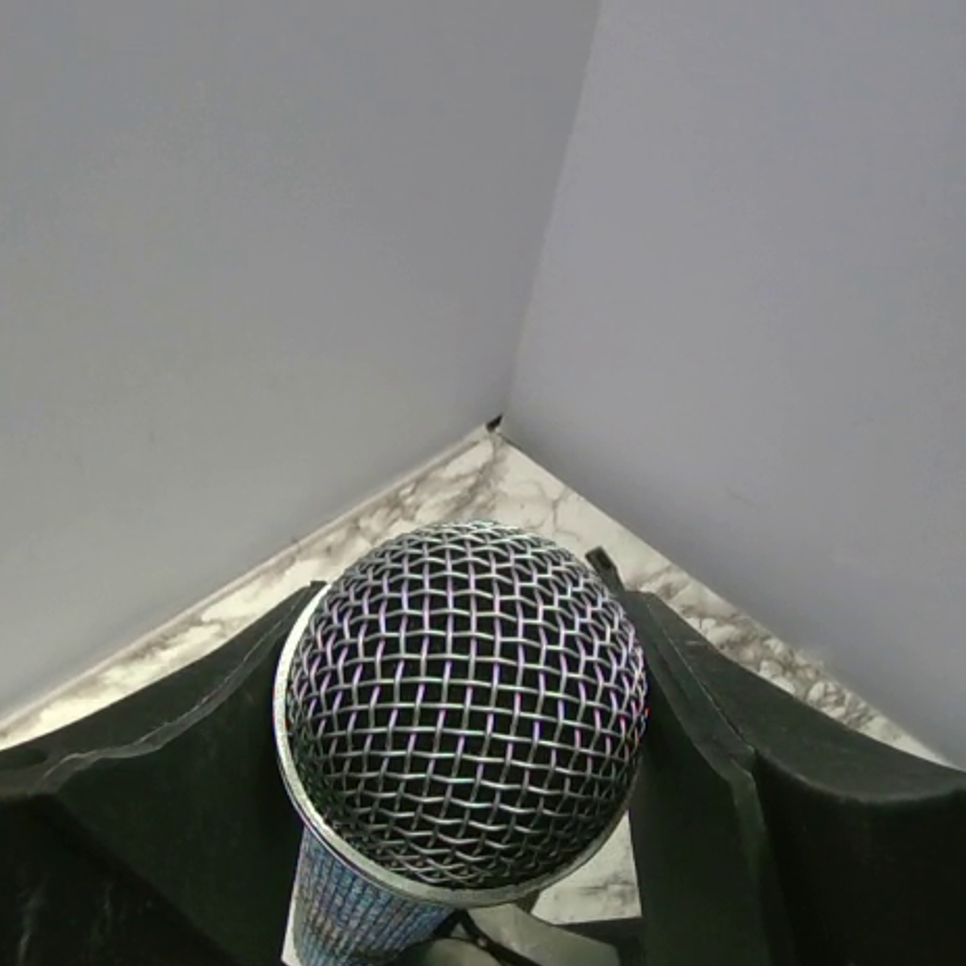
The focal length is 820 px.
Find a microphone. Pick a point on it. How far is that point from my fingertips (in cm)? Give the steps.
Where the fingertips would meet: pixel (480, 612), depth: about 14.9 cm
Microphone: pixel (463, 719), depth: about 9.5 cm
Forward = object depth - fingertip depth = 9.5 - 14.9 = -5.4 cm
Right of the fingertips: about 0.0 cm
Down from the fingertips: about 0.6 cm
Total distance = sqrt(forward^2 + right^2 + down^2) = sqrt((-5.4)^2 + 0.0^2 + 0.6^2) = 5.4 cm
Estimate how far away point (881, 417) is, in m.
0.607
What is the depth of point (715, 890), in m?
0.082
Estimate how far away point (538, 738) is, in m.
0.097
